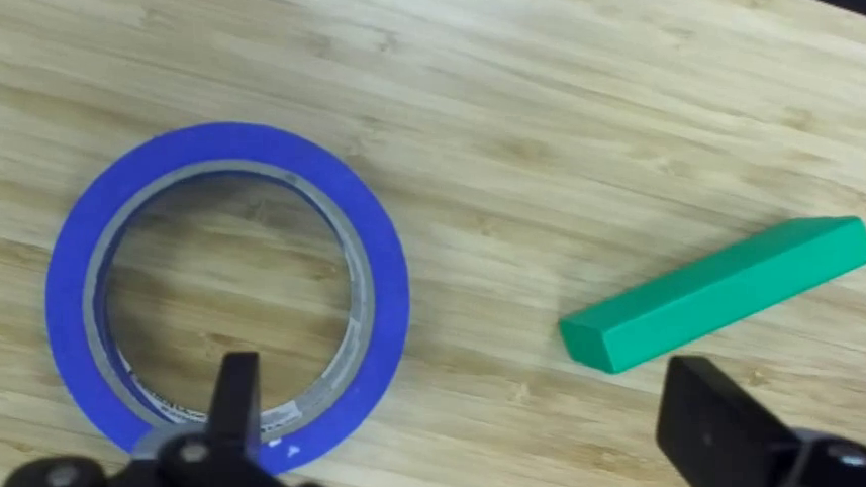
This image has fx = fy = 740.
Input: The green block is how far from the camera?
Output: ~22.1 centimetres.
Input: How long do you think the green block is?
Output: ~9.5 centimetres.
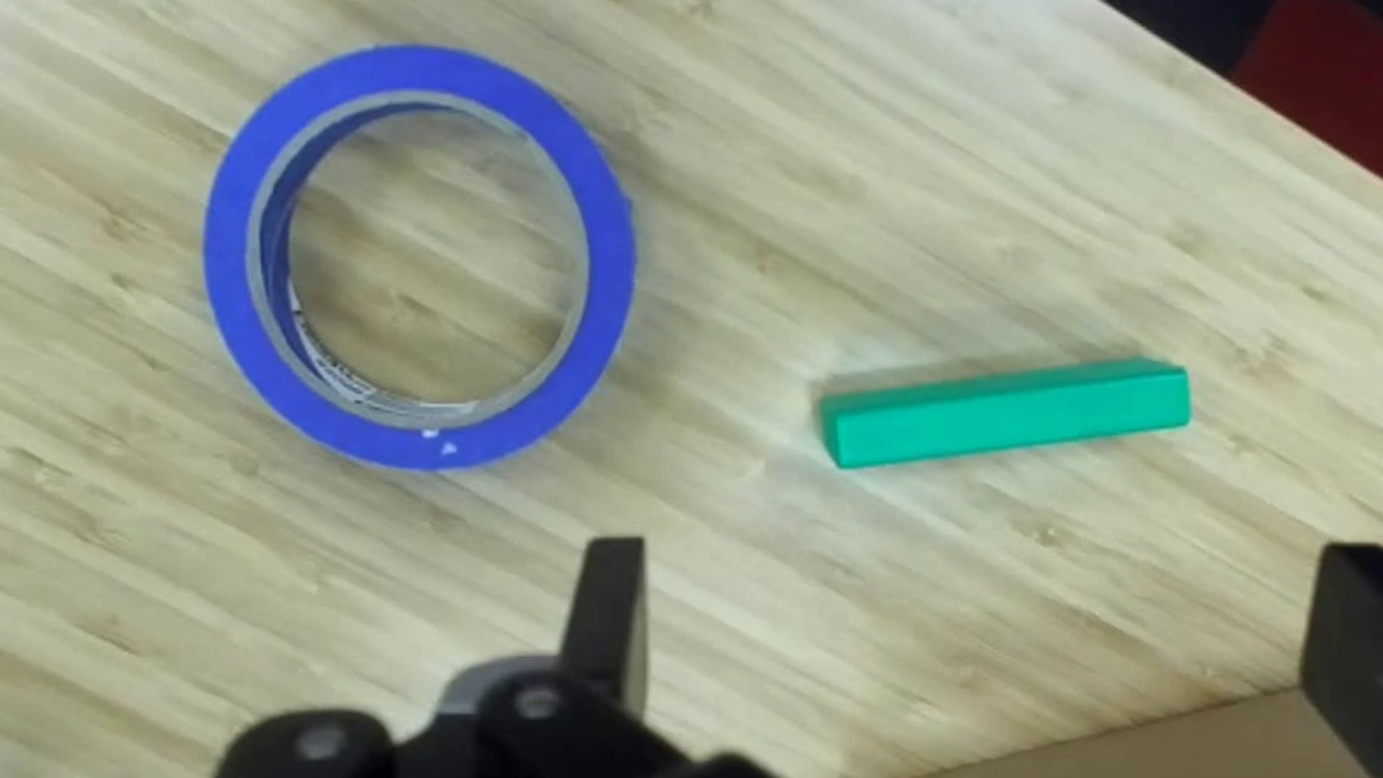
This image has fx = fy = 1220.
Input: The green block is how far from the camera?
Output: ~30.6 centimetres.
